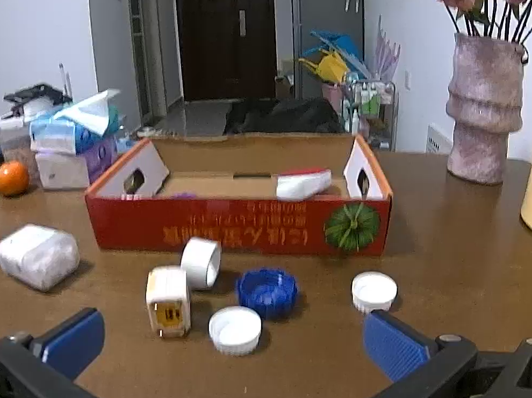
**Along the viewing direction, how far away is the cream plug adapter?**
313 millimeters

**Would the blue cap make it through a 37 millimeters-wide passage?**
nope

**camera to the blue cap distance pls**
350 millimeters

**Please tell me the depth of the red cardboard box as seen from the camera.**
415 millimeters

